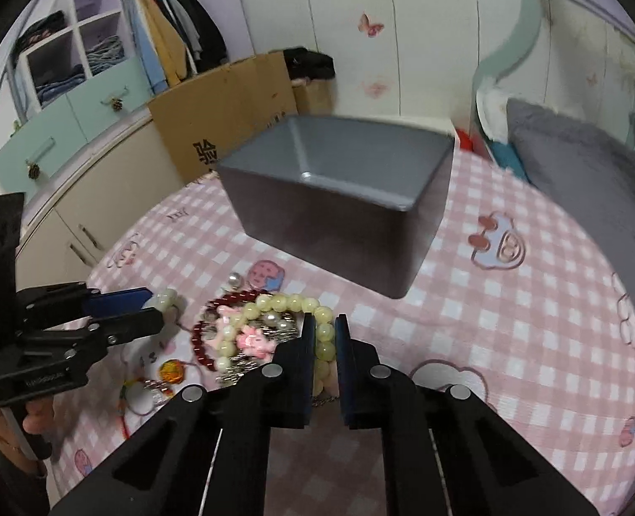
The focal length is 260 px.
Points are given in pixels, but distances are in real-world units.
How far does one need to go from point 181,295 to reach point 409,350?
165mm

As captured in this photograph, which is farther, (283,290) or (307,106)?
(307,106)

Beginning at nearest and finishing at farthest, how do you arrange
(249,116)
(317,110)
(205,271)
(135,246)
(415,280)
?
(415,280), (205,271), (135,246), (249,116), (317,110)

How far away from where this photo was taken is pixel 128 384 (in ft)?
0.44

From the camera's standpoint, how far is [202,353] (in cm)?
14.3

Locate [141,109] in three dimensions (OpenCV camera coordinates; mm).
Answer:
(-726, -605, 752)

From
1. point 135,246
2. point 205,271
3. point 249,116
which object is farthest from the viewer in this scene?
point 249,116

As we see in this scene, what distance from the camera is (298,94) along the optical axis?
2.985 feet

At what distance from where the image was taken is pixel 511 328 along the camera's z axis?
117 millimetres

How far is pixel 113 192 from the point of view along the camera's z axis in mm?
676

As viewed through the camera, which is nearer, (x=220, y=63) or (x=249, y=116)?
(x=249, y=116)

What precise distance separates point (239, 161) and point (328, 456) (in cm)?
20.0

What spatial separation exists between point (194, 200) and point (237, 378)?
0.727 ft

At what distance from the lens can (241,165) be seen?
0.611 feet

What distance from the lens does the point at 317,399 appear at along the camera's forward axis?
0.377 ft

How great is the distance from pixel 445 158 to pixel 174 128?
942 millimetres

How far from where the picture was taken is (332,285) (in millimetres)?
163

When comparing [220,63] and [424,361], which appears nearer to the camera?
[424,361]

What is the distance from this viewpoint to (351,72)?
3.411 feet

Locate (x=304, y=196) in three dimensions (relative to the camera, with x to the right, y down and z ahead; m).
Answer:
(-0.006, -0.031, 0.129)

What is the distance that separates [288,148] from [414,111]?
120.6 centimetres

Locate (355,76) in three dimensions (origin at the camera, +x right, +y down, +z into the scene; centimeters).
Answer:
(18.4, -89.6, 104.9)

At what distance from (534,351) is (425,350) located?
7.1 centimetres
